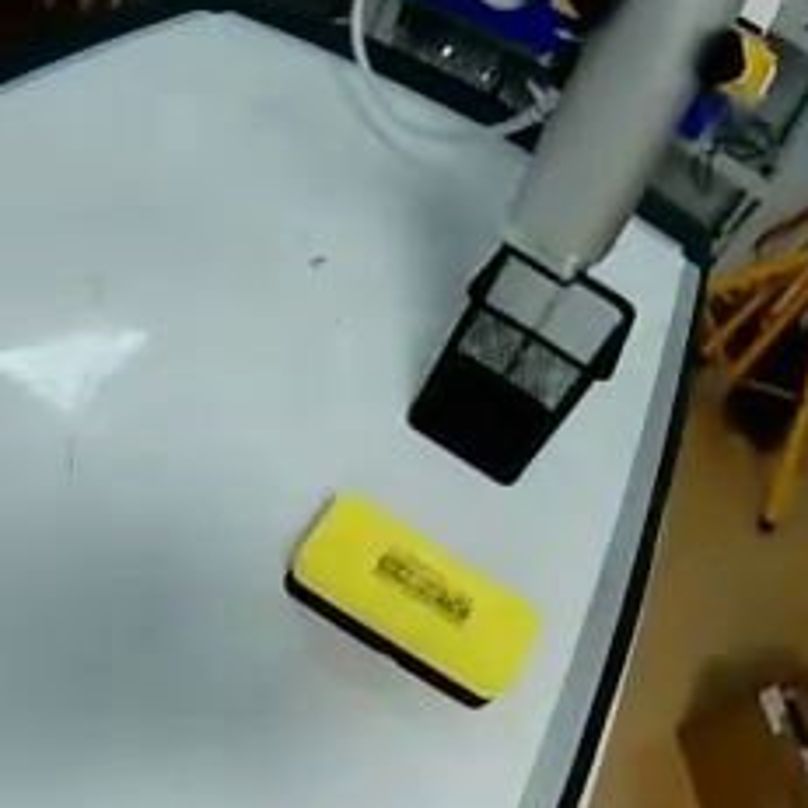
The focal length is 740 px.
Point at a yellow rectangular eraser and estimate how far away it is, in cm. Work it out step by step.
Position in the image: (410, 599)
Opposite edges: (308, 534), (520, 669)
Apparent span = √((520 − 308)² + (669 − 534)²) = 251 px
Real span ≈ 11.0 cm
Depth = focal length × real span / apparent span = 740 × 11.0 / 251 = 32.4 cm
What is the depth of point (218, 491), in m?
0.345
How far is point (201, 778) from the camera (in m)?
0.269
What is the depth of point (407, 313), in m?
0.462
